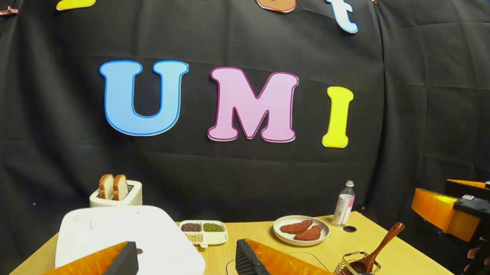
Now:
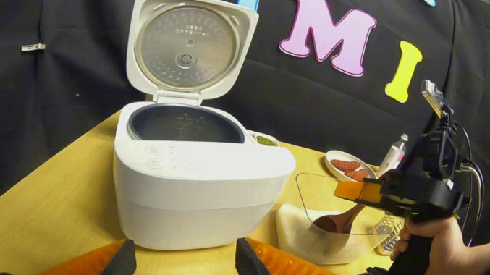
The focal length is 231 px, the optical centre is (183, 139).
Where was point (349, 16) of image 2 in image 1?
[270, 83]
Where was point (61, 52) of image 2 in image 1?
[11, 164]
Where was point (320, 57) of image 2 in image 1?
[250, 135]
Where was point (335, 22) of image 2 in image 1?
[257, 95]
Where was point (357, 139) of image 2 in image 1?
[305, 197]
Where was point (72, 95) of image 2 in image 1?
[29, 203]
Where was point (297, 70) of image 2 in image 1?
[230, 153]
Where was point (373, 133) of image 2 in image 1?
[321, 186]
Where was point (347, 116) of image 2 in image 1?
[290, 181]
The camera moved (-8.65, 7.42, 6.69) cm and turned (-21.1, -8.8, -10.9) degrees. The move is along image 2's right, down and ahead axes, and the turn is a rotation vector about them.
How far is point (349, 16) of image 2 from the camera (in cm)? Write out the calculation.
Match in image 1: (270, 83)
Lens distortion: too large to triangulate
Estimated depth ≈ 53.7 cm
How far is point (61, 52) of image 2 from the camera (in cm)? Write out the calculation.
Match in image 1: (11, 164)
Lens distortion: too large to triangulate
Estimated depth ≈ 72.7 cm
